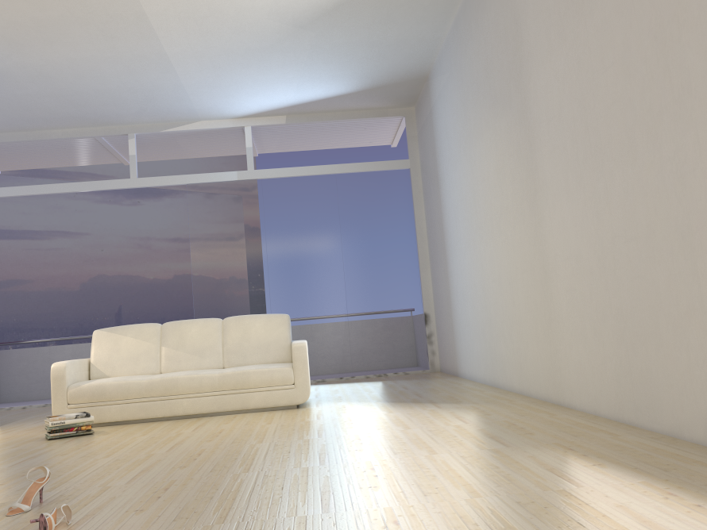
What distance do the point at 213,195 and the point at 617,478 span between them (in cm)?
753

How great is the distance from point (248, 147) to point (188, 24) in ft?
9.64

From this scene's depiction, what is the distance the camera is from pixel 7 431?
245 inches

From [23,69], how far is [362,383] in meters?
5.01

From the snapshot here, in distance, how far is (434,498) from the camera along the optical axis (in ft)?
8.20

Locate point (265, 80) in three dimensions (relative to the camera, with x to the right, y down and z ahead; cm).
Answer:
(-102, -214, 812)

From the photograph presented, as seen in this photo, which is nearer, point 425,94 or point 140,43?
point 140,43

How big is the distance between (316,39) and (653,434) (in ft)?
17.0

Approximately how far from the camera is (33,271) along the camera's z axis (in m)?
13.0

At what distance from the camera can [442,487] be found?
2.66m

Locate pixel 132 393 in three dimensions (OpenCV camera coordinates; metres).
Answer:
(-1.86, 1.08, 5.94)

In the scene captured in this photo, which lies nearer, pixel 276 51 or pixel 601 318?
pixel 601 318

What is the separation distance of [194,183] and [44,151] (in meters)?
2.35

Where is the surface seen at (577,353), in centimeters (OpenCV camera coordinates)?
(138, 55, 437)

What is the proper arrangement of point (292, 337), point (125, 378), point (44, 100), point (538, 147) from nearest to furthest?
point (538, 147)
point (125, 378)
point (44, 100)
point (292, 337)

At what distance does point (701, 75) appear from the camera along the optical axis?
2.79 meters

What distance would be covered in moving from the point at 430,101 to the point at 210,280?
11.9 ft

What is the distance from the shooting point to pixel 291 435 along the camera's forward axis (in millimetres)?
4388

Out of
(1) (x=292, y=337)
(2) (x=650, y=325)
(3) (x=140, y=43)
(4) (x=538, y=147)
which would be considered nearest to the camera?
(2) (x=650, y=325)

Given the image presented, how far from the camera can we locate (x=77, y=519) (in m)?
2.65

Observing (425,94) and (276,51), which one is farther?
(425,94)

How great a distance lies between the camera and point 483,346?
267 inches

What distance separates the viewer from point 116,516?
264cm
